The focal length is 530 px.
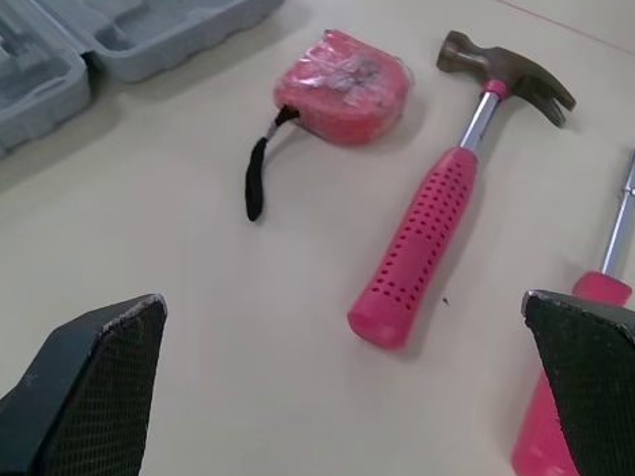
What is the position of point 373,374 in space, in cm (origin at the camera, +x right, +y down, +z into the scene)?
(2.0, 4.9, 19.0)

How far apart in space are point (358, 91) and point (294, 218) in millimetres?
76

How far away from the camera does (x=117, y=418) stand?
0.240 feet

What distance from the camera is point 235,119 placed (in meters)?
0.26

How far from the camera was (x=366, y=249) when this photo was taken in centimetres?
22.0

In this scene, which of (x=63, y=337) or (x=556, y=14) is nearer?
(x=63, y=337)

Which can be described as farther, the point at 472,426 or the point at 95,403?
the point at 472,426

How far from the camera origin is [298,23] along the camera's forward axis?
30.0 centimetres

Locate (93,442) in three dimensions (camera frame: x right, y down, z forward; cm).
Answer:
(-2.9, 2.6, 6.5)

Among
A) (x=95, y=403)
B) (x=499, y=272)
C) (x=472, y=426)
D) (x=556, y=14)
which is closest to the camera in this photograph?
(x=95, y=403)

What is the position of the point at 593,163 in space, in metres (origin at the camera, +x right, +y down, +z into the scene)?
(0.128, -0.034, 0.249)

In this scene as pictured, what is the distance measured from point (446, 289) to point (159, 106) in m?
0.16

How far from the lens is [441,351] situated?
0.20 m

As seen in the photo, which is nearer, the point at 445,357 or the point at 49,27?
the point at 445,357

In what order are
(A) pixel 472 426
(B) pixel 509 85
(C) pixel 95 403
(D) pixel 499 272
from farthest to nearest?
1. (B) pixel 509 85
2. (D) pixel 499 272
3. (A) pixel 472 426
4. (C) pixel 95 403

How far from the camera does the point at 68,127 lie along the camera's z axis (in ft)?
0.82

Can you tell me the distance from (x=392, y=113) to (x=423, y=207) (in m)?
0.06

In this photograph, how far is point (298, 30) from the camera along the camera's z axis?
29.7cm

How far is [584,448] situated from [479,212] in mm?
158

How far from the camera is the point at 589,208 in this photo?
9.21 inches

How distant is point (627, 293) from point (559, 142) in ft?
0.28

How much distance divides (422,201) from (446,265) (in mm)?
28

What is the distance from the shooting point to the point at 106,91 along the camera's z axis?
26.4 cm
